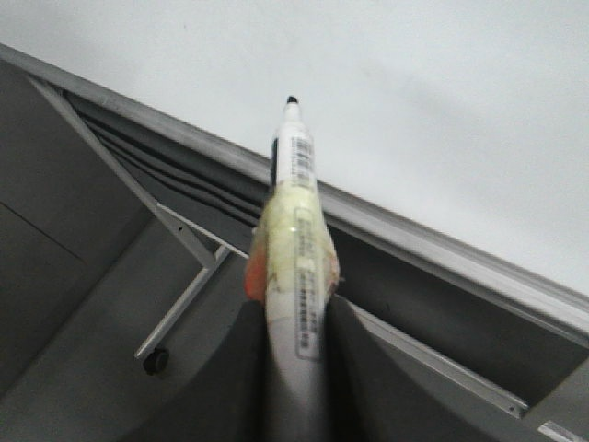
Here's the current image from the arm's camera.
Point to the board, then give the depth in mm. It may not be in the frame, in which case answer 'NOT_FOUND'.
414,110, 248 mm

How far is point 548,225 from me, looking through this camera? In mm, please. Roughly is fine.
227 mm.

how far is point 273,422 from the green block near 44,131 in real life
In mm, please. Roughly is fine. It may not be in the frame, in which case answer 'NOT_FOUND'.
NOT_FOUND

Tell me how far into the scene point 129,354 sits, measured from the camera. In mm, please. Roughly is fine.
1199 mm.

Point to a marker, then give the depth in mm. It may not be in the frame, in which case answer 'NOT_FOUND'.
294,212, 124 mm

